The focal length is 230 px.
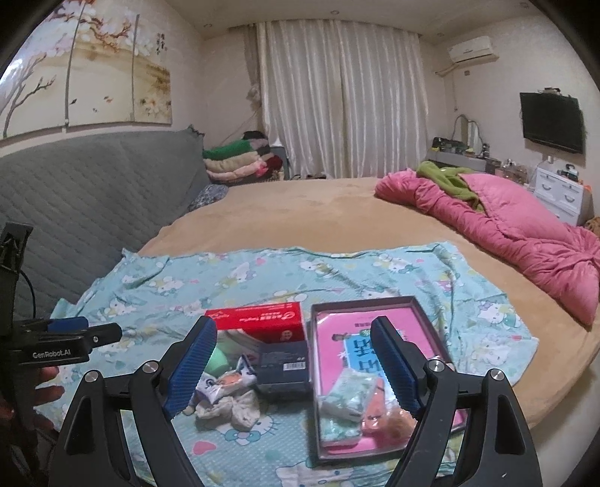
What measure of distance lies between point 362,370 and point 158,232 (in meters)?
1.144

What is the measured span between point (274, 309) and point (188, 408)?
8.90 inches

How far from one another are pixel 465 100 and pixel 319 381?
11.854 feet

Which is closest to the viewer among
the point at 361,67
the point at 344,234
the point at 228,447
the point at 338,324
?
the point at 228,447

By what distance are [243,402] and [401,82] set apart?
3.514 m

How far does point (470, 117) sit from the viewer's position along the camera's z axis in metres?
1.987

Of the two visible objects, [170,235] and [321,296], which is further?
[170,235]

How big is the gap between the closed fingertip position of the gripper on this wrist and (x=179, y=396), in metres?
0.078

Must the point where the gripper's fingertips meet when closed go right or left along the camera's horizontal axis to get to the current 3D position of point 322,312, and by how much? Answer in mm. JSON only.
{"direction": "right", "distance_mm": 53}

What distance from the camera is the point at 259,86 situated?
229.5cm

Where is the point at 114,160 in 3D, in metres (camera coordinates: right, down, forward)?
(-0.833, -0.442, 0.748)

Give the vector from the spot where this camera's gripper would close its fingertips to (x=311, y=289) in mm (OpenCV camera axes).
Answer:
(37, 45, 434)

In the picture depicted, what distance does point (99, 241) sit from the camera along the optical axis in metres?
0.643

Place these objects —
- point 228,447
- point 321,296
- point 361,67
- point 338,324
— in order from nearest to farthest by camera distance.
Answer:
point 228,447 → point 338,324 → point 321,296 → point 361,67

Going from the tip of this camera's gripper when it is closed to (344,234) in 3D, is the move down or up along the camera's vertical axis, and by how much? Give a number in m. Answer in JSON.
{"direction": "up", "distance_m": 0.117}

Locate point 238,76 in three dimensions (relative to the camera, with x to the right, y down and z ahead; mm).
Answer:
(-727, -2282, 2222)

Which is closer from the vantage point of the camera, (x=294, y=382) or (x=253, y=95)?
(x=294, y=382)

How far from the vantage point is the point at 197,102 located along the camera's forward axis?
2045 mm

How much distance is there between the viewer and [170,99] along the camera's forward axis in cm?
145.5

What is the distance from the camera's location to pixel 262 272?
0.648 meters

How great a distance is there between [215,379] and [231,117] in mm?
2973

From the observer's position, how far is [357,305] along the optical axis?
18.02 inches

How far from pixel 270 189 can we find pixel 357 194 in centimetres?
62.8

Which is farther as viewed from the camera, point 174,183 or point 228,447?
point 174,183

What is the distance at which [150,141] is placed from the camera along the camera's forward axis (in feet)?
3.517

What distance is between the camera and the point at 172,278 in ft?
2.102

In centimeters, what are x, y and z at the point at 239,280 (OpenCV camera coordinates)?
(-15.7, 6.4, 62.3)
